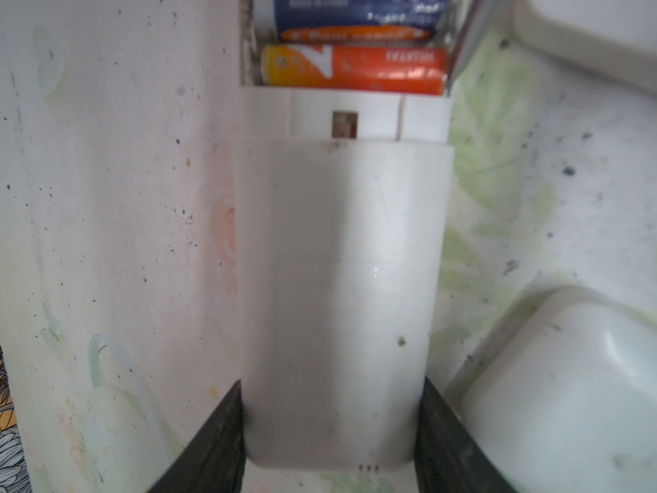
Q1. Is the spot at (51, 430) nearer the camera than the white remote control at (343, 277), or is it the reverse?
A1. The white remote control at (343, 277) is in front.

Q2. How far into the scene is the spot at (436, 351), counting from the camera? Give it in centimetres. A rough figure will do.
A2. It's about 9 centimetres away.

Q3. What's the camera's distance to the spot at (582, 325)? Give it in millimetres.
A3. It's about 65 millimetres away.

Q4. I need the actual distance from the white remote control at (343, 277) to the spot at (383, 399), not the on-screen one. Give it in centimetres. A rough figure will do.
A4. Looks like 4 centimetres.

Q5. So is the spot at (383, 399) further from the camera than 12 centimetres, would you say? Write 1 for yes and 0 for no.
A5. 0

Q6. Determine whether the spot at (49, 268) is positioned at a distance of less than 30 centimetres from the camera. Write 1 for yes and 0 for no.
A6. 1

